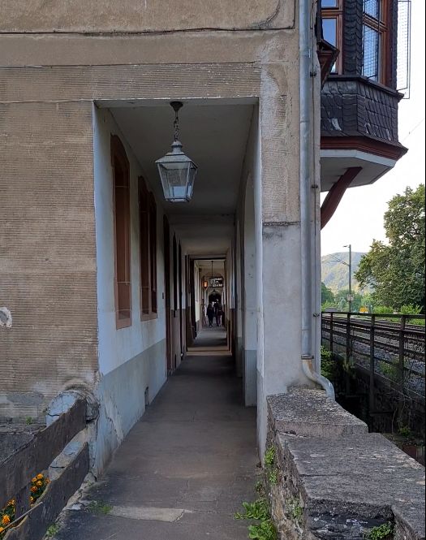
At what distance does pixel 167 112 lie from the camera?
245 inches

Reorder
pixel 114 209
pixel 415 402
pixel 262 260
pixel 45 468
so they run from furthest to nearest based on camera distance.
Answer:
pixel 114 209 → pixel 262 260 → pixel 45 468 → pixel 415 402

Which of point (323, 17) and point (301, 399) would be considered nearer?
point (301, 399)

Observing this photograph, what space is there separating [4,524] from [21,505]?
16.8 inches

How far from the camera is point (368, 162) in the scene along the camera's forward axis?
23.7 ft

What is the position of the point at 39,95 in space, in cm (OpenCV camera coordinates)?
(-168, -169, 525)

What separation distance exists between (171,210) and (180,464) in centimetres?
751

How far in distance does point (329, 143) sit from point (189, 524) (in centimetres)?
488

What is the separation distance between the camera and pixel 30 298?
17.2ft

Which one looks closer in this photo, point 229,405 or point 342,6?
point 342,6

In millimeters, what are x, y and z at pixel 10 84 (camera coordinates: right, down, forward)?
(-1951, -1787, 5234)

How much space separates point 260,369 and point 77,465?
207cm

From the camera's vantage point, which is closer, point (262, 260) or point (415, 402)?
point (415, 402)

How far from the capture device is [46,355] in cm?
521

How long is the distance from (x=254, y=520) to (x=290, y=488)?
1304 millimetres

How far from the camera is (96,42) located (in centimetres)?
530

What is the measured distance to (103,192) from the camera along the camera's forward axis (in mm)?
5730

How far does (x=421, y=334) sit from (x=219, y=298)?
46214 millimetres

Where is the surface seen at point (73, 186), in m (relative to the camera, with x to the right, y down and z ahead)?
(-1.35, -0.81, 5.26)

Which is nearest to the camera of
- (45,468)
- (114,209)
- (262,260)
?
(45,468)

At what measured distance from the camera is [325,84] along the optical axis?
707 cm

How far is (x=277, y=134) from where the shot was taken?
522cm

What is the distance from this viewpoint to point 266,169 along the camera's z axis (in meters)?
5.21
